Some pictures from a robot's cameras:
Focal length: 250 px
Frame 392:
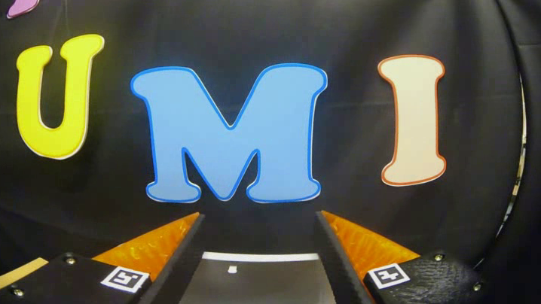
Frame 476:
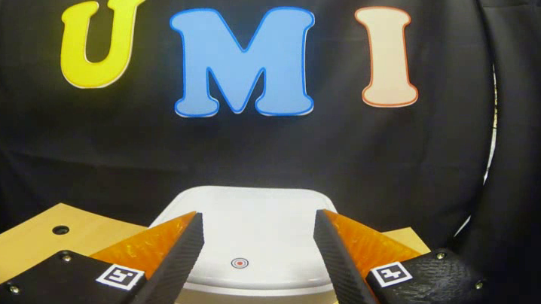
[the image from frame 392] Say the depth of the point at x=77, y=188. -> About 0.391 m.
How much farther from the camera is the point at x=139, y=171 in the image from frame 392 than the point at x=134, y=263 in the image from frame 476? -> 0.311 m.
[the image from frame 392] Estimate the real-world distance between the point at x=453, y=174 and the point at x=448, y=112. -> About 0.160 m.
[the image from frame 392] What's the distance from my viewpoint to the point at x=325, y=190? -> About 0.421 m.
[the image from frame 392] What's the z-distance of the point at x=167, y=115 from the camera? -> About 0.374 m.
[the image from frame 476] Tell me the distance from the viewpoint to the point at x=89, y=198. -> About 0.581 m.
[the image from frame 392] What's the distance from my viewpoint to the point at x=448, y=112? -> About 0.404 m.
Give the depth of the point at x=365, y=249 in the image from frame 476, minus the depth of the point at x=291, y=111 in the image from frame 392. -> -0.284 m.
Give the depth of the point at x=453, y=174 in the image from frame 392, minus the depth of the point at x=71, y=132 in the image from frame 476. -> -0.081 m.
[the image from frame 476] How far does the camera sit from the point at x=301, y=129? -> About 0.546 m.
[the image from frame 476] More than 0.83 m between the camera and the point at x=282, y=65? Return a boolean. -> False
